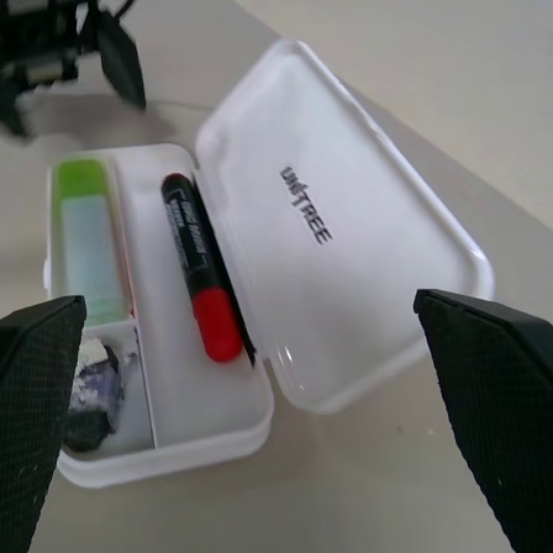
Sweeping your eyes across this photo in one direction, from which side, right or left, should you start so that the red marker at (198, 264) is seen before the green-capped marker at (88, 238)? Right
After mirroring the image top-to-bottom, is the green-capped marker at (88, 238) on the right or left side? Left
